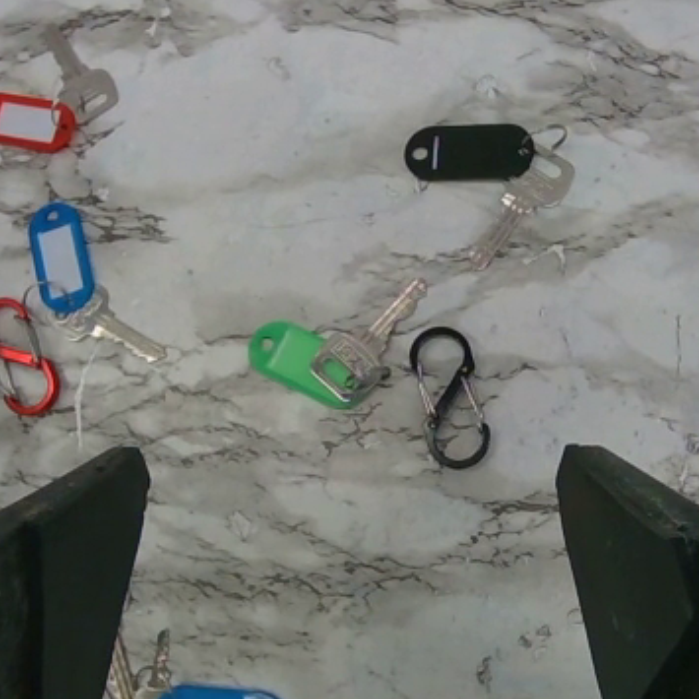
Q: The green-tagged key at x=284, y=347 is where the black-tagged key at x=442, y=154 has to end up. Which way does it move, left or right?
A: left
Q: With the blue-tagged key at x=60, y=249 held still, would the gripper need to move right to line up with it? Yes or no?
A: No
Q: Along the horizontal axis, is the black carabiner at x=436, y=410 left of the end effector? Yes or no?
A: No
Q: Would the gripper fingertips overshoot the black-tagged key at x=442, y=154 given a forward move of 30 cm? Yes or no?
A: Yes
